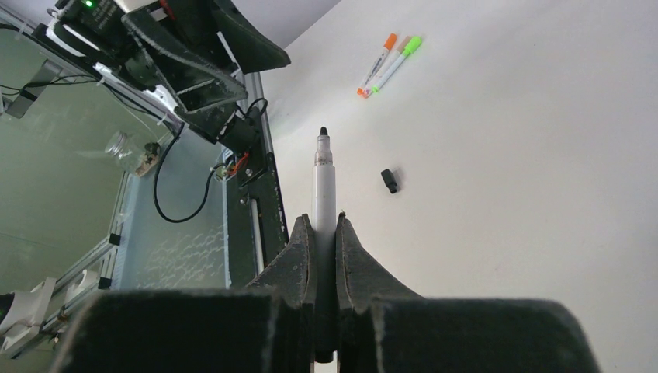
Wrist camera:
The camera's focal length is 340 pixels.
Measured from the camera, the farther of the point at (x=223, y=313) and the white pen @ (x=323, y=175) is the white pen @ (x=323, y=175).
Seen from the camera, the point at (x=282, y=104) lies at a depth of sixty-eight centimetres.
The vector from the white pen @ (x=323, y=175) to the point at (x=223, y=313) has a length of nine centimetres.
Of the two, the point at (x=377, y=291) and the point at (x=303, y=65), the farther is the point at (x=303, y=65).
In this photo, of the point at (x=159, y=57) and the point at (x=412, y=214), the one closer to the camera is the point at (x=159, y=57).
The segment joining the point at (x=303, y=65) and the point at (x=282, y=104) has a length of ten centimetres.
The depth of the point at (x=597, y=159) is thirty-one centimetres.
